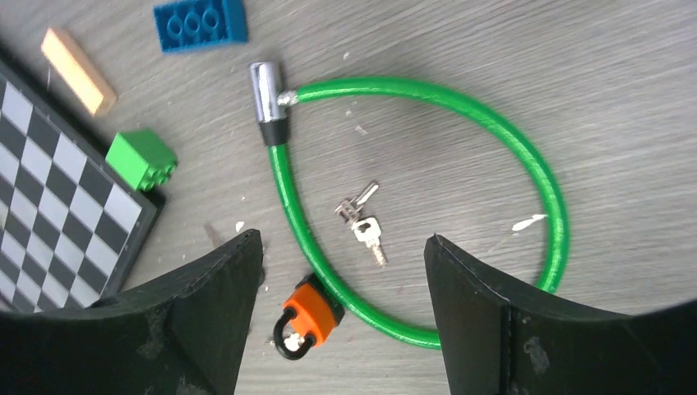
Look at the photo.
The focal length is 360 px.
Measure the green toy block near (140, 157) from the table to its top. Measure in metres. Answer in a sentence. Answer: Its top is 0.032 meters up.
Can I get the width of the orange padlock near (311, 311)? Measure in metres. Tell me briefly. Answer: Looks like 0.041 meters.
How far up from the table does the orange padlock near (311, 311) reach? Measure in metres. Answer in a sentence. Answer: It stands 0.047 meters high.
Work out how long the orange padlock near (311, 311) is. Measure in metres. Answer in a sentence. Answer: It's about 0.059 meters long.
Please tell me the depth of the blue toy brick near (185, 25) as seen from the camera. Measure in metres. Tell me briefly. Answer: 0.248 meters, roughly.
